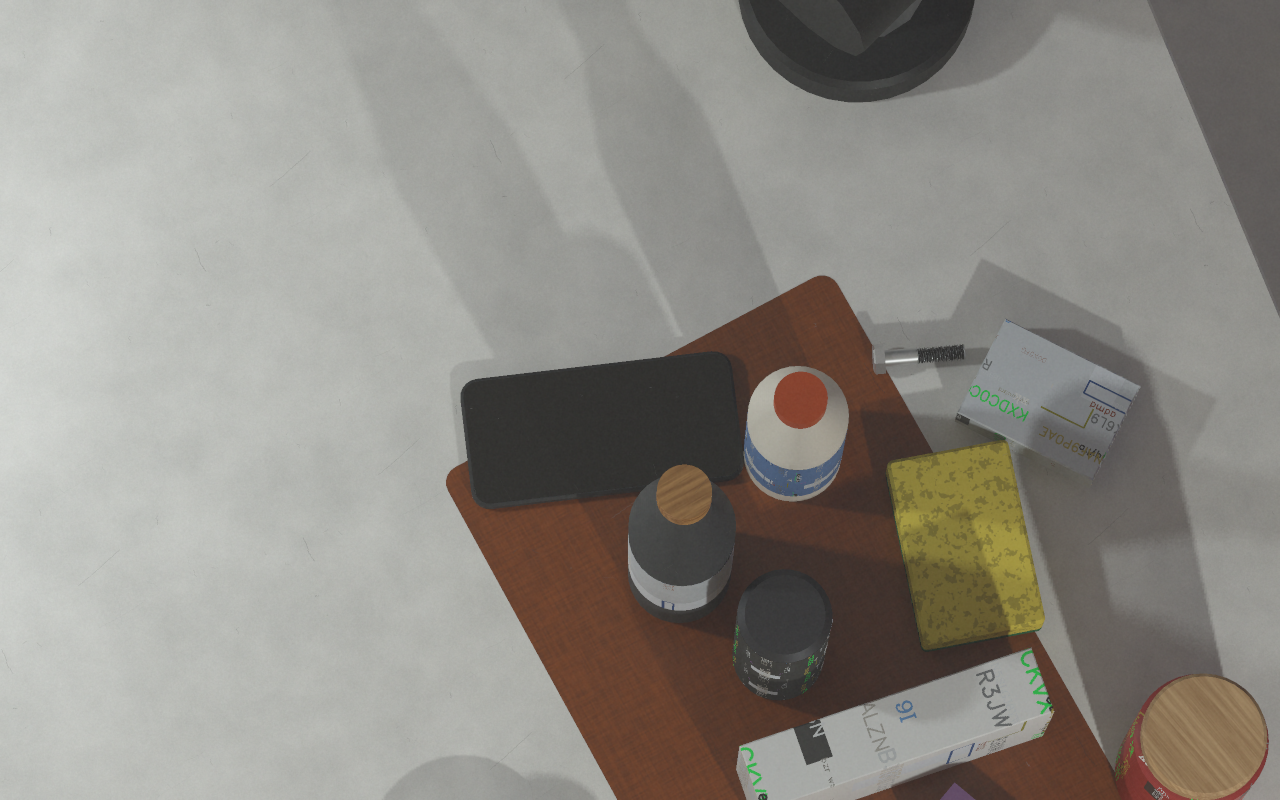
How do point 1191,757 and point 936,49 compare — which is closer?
point 1191,757

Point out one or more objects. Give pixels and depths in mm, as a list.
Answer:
- bottle (681,545): 3029 mm
- can (781,634): 3056 mm

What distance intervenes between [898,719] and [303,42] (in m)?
0.551

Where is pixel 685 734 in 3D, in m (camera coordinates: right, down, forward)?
(0.026, 0.193, 3.179)

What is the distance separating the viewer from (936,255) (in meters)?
3.243

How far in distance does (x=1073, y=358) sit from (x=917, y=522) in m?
0.134

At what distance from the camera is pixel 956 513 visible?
318.1cm

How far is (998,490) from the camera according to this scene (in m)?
3.185

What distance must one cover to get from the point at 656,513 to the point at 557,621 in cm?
20.1

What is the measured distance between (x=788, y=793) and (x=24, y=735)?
0.449 meters

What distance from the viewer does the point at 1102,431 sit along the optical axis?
319.4 centimetres

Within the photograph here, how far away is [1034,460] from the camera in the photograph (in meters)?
3.212

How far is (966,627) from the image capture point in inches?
124.68

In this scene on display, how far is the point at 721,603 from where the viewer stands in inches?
125.84

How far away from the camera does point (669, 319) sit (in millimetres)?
3234

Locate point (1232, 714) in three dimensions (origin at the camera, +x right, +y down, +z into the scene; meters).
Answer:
(0.327, 0.174, 3.038)
